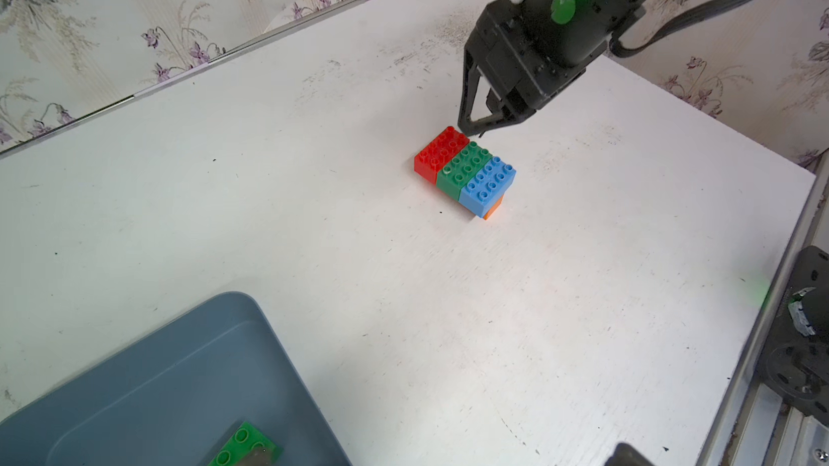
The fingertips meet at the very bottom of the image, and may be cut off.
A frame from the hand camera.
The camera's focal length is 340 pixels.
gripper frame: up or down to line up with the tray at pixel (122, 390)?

down

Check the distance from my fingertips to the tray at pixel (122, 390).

316 mm

